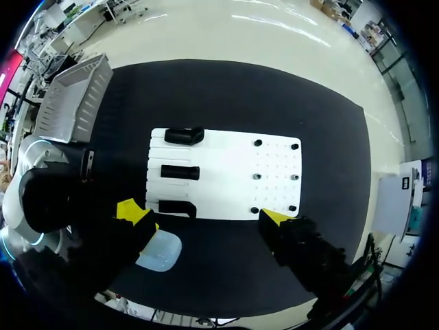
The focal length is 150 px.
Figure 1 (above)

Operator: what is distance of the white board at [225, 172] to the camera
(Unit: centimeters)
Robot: Estimated at 25 cm.
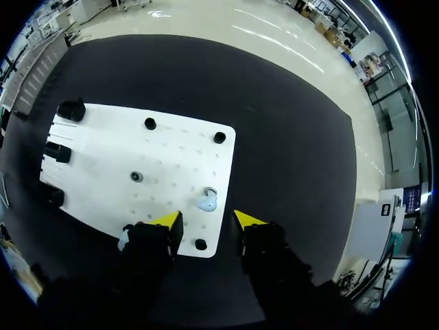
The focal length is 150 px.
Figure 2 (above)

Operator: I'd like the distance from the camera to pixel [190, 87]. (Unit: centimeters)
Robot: The depth is 18 cm.
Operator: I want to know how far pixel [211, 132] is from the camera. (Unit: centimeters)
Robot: Depth: 17 cm.
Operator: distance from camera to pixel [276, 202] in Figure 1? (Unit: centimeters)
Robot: About 24 cm from the camera.
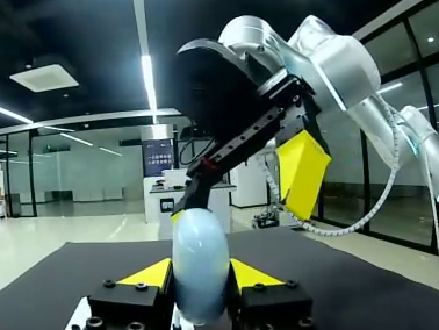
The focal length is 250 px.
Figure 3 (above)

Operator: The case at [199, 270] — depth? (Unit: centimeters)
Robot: Estimated at 10 cm.
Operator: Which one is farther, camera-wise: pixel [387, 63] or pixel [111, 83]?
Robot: Pixel [111, 83].
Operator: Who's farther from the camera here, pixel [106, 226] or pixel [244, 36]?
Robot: Pixel [106, 226] is the farther one.
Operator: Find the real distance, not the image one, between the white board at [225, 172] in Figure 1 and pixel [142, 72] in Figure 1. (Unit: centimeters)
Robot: Around 31 cm, point to point.
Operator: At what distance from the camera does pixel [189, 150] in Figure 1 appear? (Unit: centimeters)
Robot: It's roughly 25 cm from the lens.
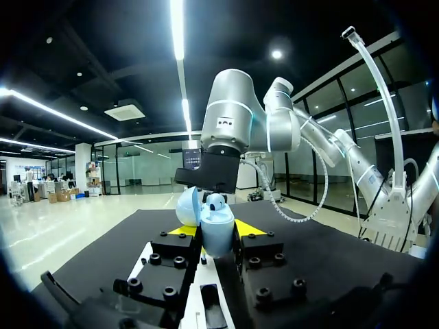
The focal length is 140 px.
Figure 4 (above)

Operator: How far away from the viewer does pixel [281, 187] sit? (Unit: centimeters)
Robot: Roughly 368 cm from the viewpoint.
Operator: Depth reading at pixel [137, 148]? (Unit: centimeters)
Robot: Approximately 479 cm.
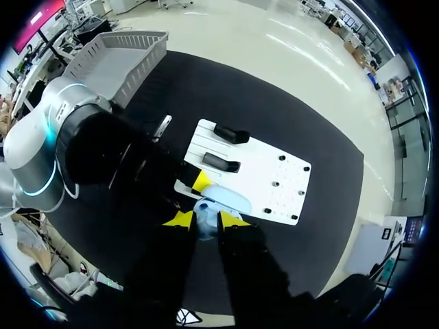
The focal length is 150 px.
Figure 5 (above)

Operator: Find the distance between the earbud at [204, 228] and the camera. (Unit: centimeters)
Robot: Roughly 10 cm.
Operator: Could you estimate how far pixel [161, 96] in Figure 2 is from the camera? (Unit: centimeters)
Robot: I'd estimate 17 cm.
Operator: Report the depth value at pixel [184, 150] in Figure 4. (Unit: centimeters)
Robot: 454 cm, roughly.
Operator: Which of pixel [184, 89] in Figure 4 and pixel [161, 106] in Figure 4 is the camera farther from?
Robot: Pixel [161, 106] in Figure 4 is the farther one.
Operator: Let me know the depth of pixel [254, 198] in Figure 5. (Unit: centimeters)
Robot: 28 cm, roughly.
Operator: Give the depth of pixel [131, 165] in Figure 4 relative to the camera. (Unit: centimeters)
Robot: 472 cm.
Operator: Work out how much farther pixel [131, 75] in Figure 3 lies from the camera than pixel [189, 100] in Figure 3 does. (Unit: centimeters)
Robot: Approximately 355 cm.
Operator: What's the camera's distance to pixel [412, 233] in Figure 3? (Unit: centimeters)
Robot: Approximately 183 cm.
